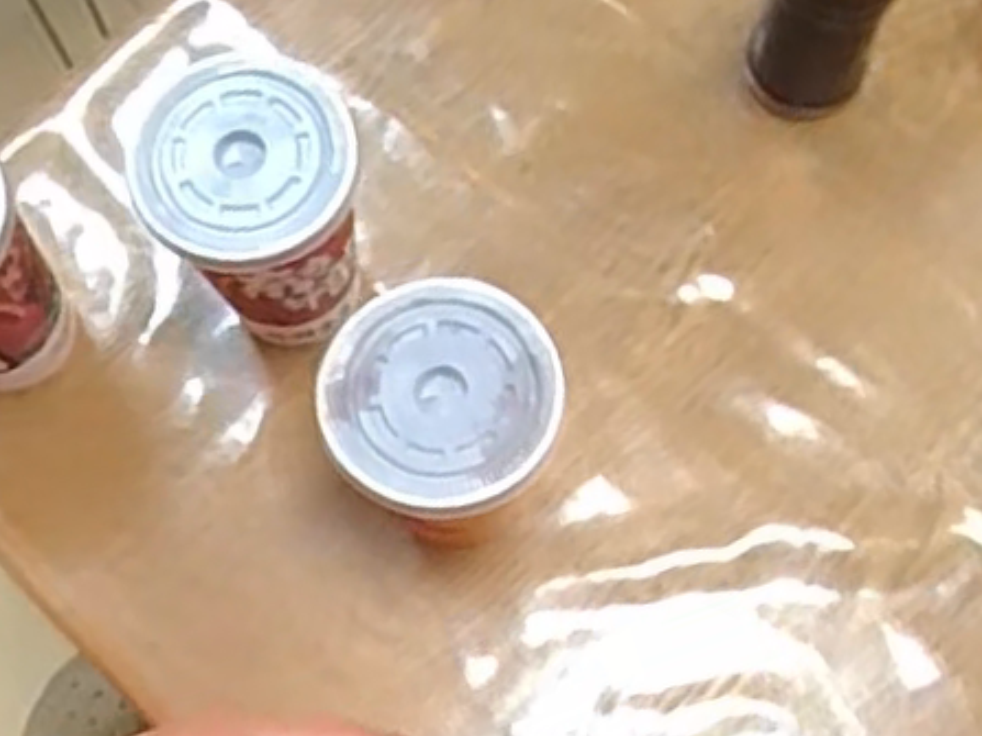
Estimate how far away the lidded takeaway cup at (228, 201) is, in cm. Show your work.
Edges: (263, 58), (263, 342)
Real span ≈ 12.0 cm
Span in pixels = 342 - 58 = 284 px
Focal length ≈ 1340 px
Depth = focal length * real span / span in pixels = 1340 * 12.0 / 284 = 56.6 cm
